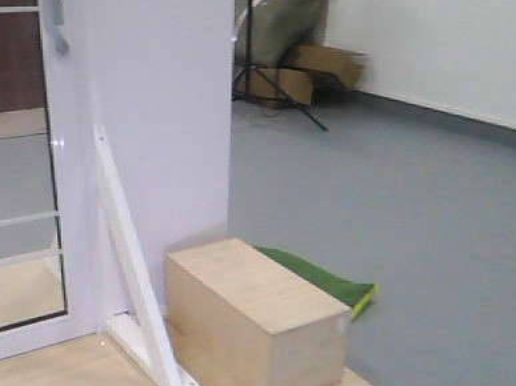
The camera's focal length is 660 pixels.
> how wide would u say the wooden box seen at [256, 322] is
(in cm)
Approximately 31.3cm
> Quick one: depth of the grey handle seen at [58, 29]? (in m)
Approximately 1.449m
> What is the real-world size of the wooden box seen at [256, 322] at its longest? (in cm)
Approximately 53.7cm
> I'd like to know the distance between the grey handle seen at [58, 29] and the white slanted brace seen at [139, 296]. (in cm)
Approximately 62.2cm
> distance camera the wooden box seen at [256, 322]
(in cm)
Approximately 149.5cm
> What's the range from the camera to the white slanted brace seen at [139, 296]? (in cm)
Approximately 158.2cm
